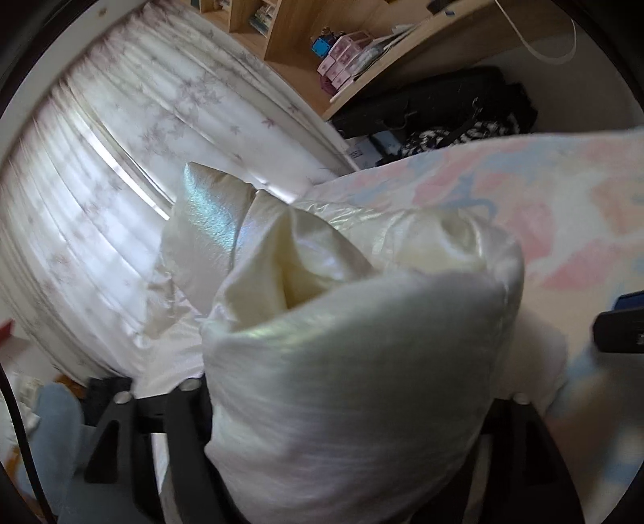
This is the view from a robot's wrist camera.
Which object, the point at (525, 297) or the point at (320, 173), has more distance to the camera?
the point at (320, 173)
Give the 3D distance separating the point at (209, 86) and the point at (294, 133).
approximately 537 millimetres
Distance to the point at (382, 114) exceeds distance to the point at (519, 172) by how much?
approximately 547 millimetres
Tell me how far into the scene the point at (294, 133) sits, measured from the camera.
approximately 1056 millimetres
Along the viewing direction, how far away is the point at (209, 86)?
approximately 894 millimetres
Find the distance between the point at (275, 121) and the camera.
approximately 1018 millimetres
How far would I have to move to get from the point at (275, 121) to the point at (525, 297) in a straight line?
approximately 1219 millimetres
